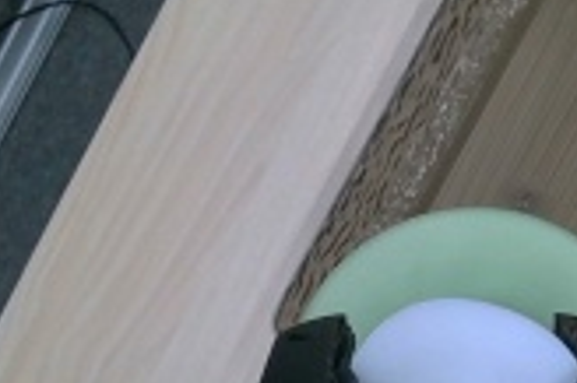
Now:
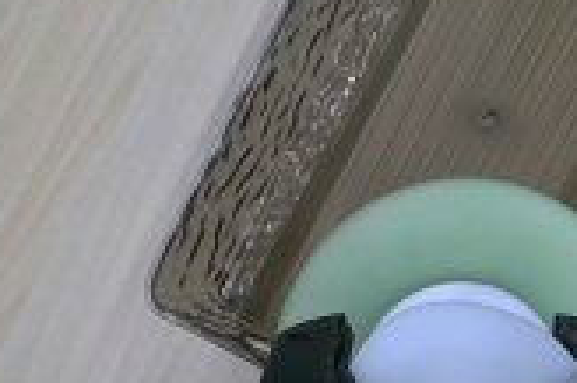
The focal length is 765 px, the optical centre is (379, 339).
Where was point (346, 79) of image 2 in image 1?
[418, 169]
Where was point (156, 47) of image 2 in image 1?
[279, 147]
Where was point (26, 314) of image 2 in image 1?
[176, 342]
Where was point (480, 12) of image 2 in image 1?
[519, 122]
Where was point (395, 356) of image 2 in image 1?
moved
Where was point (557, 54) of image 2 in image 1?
out of view
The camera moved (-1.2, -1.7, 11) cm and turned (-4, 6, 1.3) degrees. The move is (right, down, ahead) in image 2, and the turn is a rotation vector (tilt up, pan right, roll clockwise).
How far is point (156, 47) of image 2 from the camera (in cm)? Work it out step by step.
Match in image 1: (279, 147)
Lens distortion: small
With the camera's turn undone = (279, 147) rotated by (4, -6, -1.3) degrees = (188, 88)
Disparity in y = 88 - 47 = 41 px
Pixels from centre = 88 - 339 = -251 px
Depth = (focal length * move down - pixels from centre * move ahead) / disparity = (765 * (-1.7) - (-251) * 11) / 41 = (-1300.5 - (-2761)) / 41 = 1460.5 / 41 = 35.6 cm
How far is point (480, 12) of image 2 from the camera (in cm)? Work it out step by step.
Match in image 1: (519, 122)
Lens distortion: small
With the camera's turn undone = (519, 122) rotated by (4, -6, -1.3) degrees = (434, 64)
Disparity in y = 64 - 12 = 52 px
Pixels from centre = 64 - 339 = -275 px
Depth = (focal length * move down - pixels from centre * move ahead) / disparity = (765 * (-1.7) - (-275) * 11) / 52 = (-1300.5 - (-3025)) / 52 = 1724.5 / 52 = 33.2 cm
